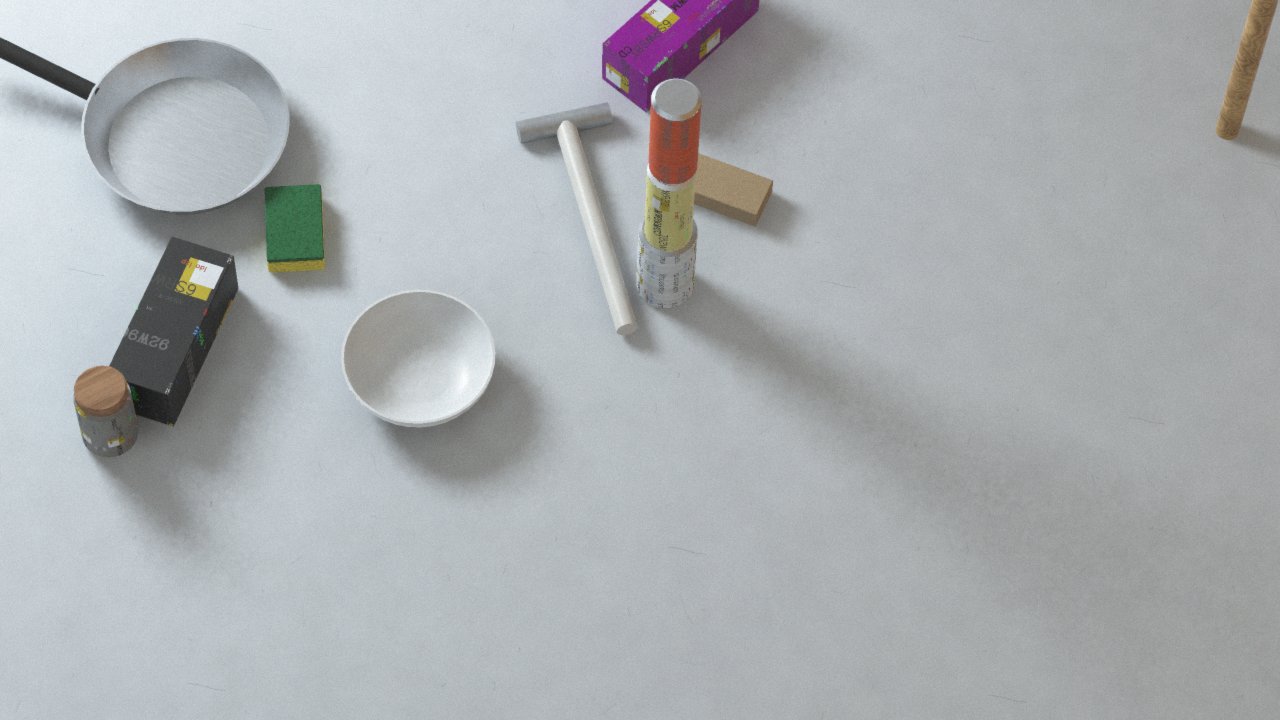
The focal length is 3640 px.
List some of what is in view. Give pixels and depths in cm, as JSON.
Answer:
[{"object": "box", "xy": [175, 327], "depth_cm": 403.8}, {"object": "can", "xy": [665, 271], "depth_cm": 407.2}]

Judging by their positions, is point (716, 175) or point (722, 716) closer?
point (722, 716)

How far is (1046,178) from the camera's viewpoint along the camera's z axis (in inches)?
167.14

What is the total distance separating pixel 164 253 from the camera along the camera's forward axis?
4.08 m

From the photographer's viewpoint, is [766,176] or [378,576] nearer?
[378,576]

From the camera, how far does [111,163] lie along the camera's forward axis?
4224mm

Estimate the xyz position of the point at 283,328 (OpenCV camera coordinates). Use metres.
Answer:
(-0.404, -0.036, 4.124)

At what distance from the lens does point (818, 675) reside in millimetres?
3925

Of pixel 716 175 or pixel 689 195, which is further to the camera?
pixel 716 175

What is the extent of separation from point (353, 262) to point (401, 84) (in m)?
0.25

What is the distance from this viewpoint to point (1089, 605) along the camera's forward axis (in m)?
3.97

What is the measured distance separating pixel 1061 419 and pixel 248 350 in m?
0.92

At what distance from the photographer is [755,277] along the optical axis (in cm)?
417.1

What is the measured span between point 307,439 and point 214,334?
169 millimetres

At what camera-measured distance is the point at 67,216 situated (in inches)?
165.04

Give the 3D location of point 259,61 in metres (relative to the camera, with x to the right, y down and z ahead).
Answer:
(-0.444, -0.348, 4.249)

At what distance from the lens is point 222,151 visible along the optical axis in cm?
423.5

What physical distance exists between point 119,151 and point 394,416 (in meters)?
0.48
